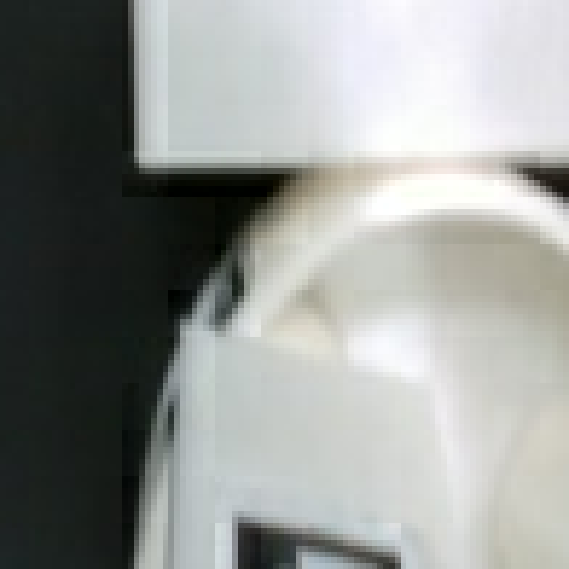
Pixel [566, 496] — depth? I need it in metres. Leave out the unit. 0.145
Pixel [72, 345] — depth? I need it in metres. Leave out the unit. 0.169
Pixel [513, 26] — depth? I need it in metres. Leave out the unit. 0.140
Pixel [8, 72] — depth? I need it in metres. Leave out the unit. 0.163
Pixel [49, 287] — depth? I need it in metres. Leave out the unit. 0.168
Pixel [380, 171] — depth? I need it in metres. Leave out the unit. 0.143
